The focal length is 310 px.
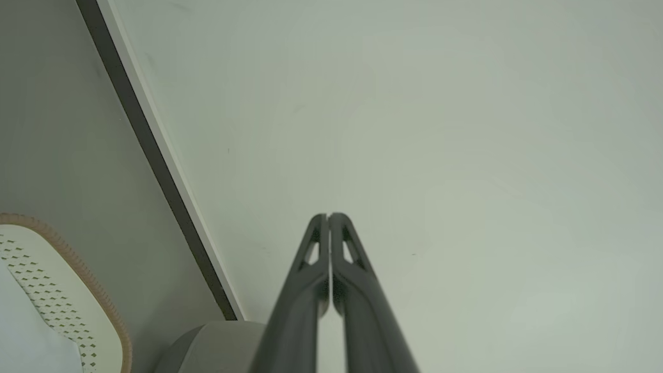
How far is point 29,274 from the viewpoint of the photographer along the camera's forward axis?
360mm

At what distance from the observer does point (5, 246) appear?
33.2cm

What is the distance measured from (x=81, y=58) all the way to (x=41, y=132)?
0.571 feet

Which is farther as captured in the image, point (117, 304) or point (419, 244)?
point (419, 244)

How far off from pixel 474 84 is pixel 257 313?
0.865 meters

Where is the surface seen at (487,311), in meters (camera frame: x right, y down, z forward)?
(0.448, 0.358, 0.889)

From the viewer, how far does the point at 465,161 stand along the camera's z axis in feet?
2.184

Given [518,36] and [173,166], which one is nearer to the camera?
[518,36]

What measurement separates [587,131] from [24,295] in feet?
3.155

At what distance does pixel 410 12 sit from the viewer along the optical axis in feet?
1.761

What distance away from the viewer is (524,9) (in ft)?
1.715

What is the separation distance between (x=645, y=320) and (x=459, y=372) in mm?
559

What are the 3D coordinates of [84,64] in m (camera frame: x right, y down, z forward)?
(-0.460, -0.227, 0.560)

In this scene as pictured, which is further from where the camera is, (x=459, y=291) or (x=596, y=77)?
(x=459, y=291)

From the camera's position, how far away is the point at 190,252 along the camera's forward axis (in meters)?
0.835

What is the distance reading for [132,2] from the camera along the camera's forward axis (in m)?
0.551

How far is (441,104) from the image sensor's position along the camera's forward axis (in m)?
0.611

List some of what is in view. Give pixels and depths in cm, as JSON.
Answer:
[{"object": "basket", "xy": [72, 287], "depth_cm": 37.5}]
